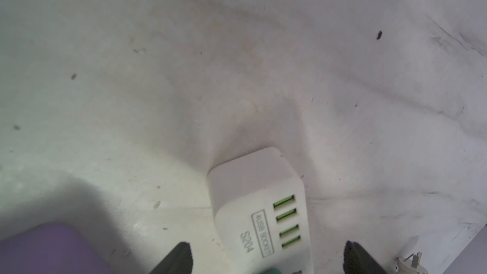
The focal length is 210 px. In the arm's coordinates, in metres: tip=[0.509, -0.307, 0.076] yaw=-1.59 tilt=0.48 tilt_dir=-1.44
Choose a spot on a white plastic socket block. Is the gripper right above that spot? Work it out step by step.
White plastic socket block: pixel (255, 186)
Where the gripper would land: (256, 225)
Offset right in the image ≈ 0.003 m
Offset up in the image ≈ 0.020 m
Image right, in the arm's axes = (cos(yaw), sin(yaw)) = (cos(-1.59), sin(-1.59)) = (-0.019, -1.000)
Image up, in the arm's axes = (-sin(yaw), cos(yaw)) = (1.000, -0.019)
Move = offset right * image right + offset up * image up = 0.003 * (-0.019, -1.000) + 0.020 * (1.000, -0.019) = (0.020, -0.003) m
Goal = tip + move = (0.509, -0.307) + (0.020, -0.003) = (0.529, -0.310) m
Distance to move = sqrt(0.020^2 + (-0.003)^2) = 0.02022 m
Lined up (within 0.02 m)? 0.02022 >= 0.02, so no
